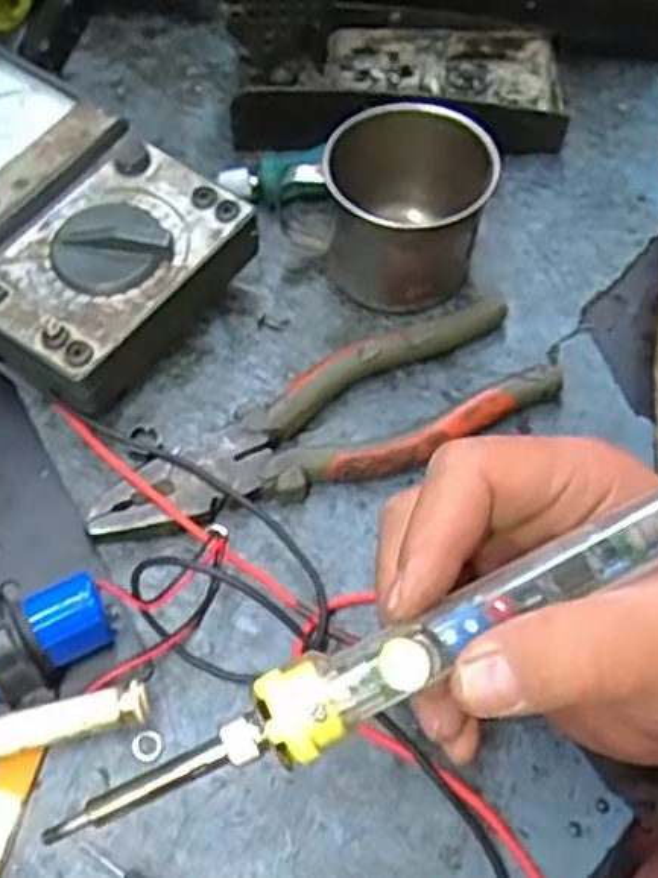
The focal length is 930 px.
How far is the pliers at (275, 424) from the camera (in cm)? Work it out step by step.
Opposite edges: (87, 531), (561, 370)
True size across the line of sight: about 20.0 cm
Size in the image = sqrt((561 - 87)^2 + (531 - 370)^2) = 501 px
Distance from the camera = focal length * true size / size in the image = 930 * 20.0 / 501 = 37.1 cm
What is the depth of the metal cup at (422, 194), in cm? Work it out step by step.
Opposite edges: (410, 100), (410, 312)
True size across the line of sight: about 9.1 cm
Size in the image = 312 - 100 = 212 px
Distance from the camera = focal length * true size / size in the image = 930 * 9.1 / 212 = 39.9 cm
